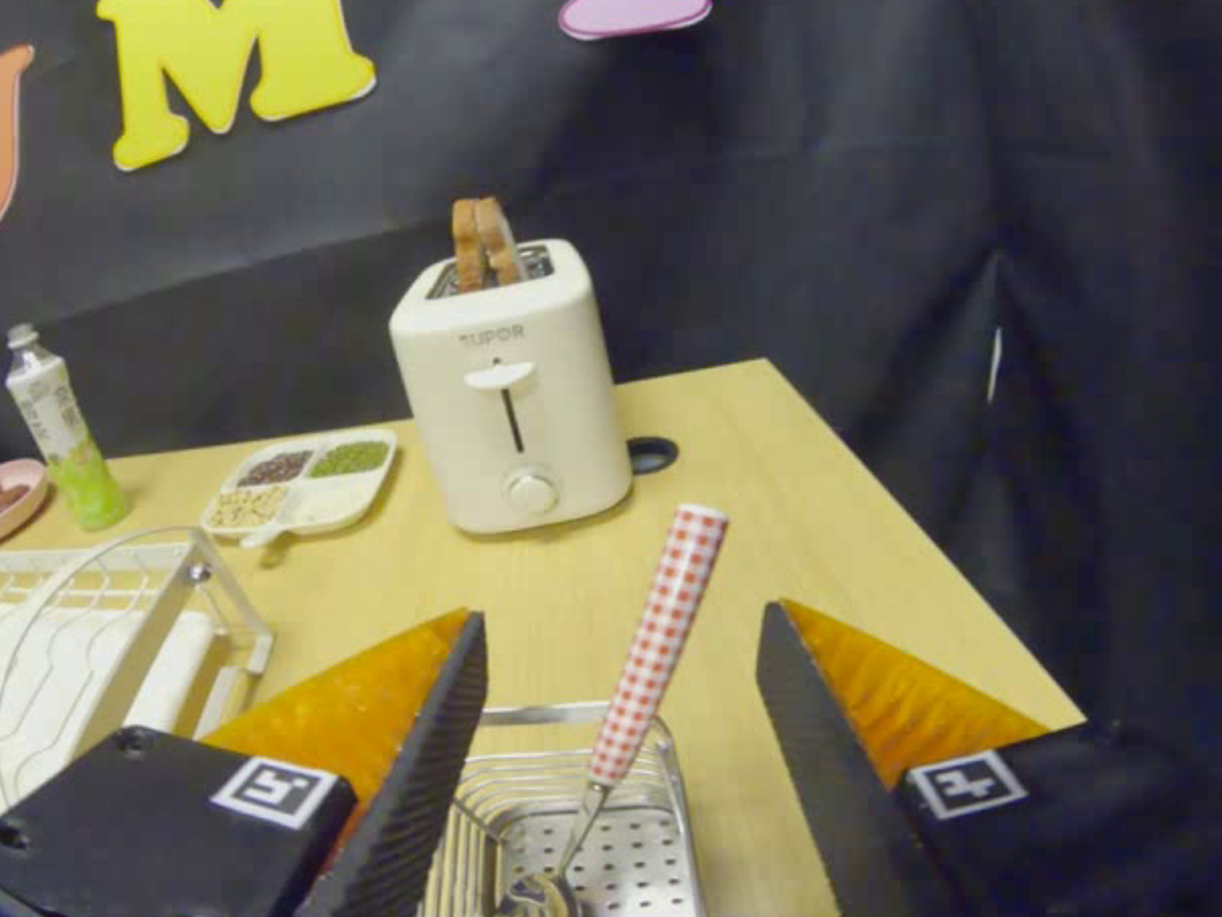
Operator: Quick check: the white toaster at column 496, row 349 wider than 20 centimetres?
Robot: no
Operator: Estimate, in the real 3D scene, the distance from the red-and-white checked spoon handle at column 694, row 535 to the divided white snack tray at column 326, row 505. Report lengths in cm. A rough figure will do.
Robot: around 42 centimetres
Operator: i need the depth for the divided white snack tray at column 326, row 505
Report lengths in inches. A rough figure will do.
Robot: around 18 inches
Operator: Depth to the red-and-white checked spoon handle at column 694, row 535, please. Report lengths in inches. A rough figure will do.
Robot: around 5 inches
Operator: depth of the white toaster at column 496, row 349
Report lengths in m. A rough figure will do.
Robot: around 0.36 metres
